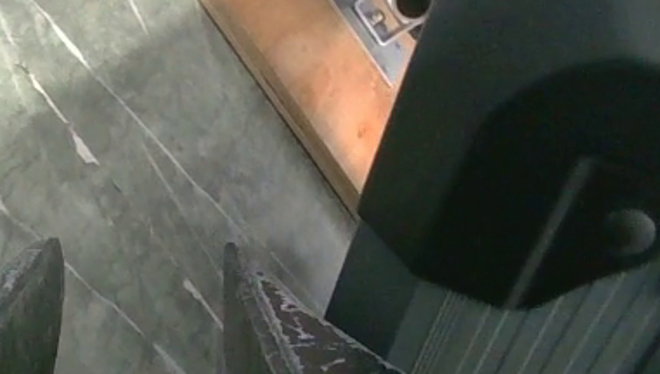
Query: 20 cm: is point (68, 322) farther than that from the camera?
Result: yes
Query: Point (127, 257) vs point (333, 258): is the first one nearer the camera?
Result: yes
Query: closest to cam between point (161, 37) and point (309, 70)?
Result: point (161, 37)
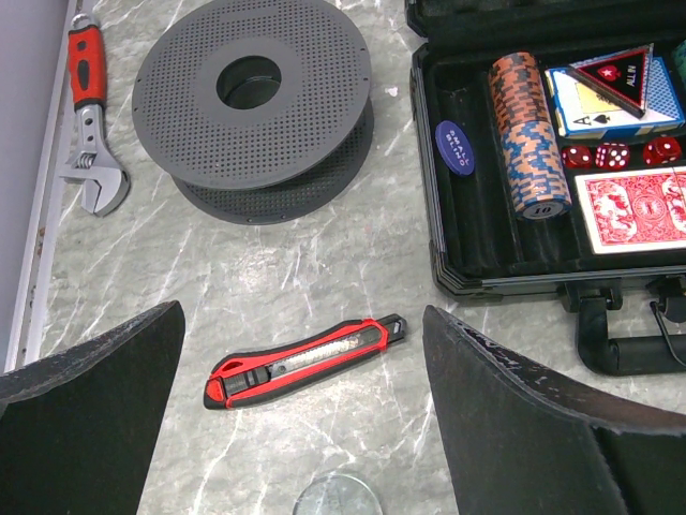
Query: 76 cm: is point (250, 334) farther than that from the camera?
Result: no
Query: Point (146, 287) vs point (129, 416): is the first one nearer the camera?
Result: no
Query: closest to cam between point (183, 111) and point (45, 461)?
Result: point (45, 461)
